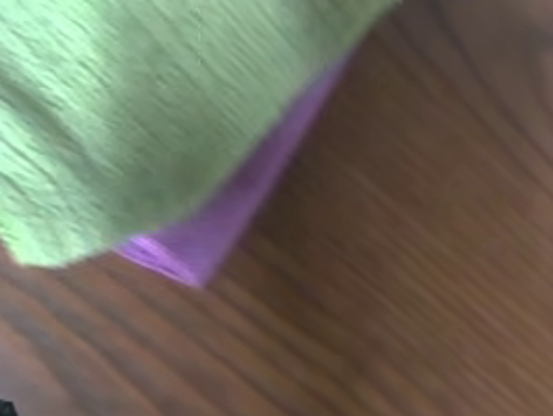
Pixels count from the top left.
Depth reading at the folded purple cloth @ (230, 208) (mm)? No need to be exact. Format: JSON Answer: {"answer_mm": 256}
Calculate the distance from the folded purple cloth @ (230, 208) to the spot at (32, 122). [mm] No need to be exact. Format: JSON Answer: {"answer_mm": 81}
What distance is there between the spot at (28, 318) and the spot at (232, 30) (mm)? No need to be exact. Format: JSON Answer: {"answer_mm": 127}
please estimate depth for the spot at (487, 205)
[mm] No need to be exact. Format: JSON Answer: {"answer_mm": 318}
Let me check the distance from the spot at (3, 128) to the spot at (529, 170). [mm] No need to be exact. Format: JSON Answer: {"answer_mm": 240}
Which is farther out, the spot at (3, 128) or the spot at (529, 170)? Format: JSON Answer: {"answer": "spot at (529, 170)"}
